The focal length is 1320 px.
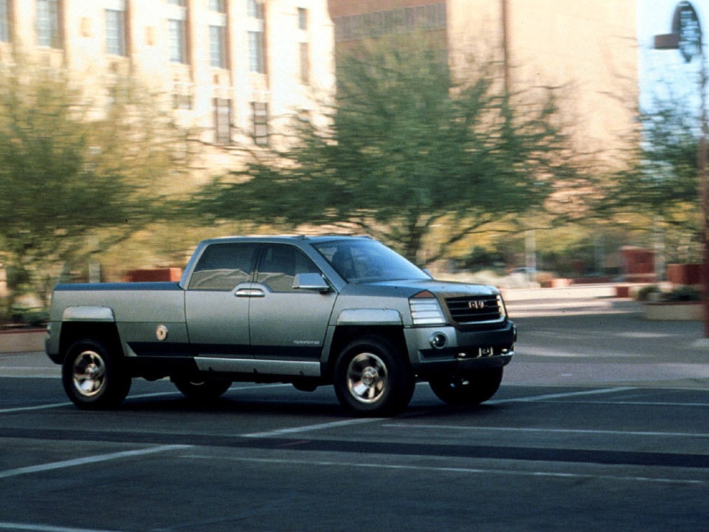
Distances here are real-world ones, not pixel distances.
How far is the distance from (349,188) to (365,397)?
53.4 feet

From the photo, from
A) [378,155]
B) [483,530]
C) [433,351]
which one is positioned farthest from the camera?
[378,155]

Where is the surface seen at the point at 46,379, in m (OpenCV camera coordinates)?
(-4.91, 1.82, 20.98)

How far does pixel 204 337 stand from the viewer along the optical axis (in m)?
14.6

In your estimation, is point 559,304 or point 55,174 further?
point 559,304

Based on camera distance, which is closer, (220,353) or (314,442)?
(314,442)

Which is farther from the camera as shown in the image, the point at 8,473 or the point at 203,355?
the point at 203,355

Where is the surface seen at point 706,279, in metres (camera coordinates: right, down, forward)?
(6.37, 0.25, 23.83)

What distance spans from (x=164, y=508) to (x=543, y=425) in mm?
5132

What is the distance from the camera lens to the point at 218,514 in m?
8.33

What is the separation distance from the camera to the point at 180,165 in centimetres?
3250

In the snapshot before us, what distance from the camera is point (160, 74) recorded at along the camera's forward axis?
3590 cm

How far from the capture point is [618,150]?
109 ft

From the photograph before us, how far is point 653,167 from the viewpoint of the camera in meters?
32.8

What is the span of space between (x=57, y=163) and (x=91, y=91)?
3405mm

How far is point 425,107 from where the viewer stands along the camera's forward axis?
30125mm

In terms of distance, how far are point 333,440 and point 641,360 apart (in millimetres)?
10410

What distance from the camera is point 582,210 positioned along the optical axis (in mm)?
33223

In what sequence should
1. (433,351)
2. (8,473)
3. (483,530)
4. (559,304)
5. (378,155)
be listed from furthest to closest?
(559,304), (378,155), (433,351), (8,473), (483,530)

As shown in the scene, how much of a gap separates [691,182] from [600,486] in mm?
24759

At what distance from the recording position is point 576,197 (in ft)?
108

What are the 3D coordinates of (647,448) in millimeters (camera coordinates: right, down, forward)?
(2418, 1506, 10846)

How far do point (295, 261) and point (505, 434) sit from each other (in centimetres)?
342
